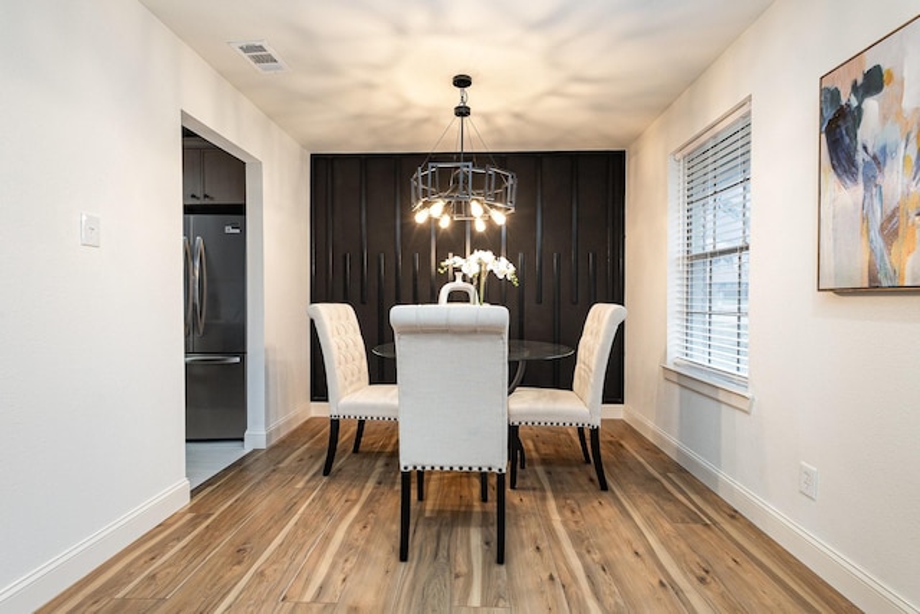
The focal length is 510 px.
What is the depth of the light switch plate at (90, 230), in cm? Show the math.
Edge pixels: (91, 214), (90, 247)
Real size ≈ 13.1 cm
Size in pixels = √((91 − 90)² + (247 − 214)²) = 33 px
Distance = focal length × real size ÷ size in pixels = 510 × 13.1 ÷ 33 = 202.5 cm
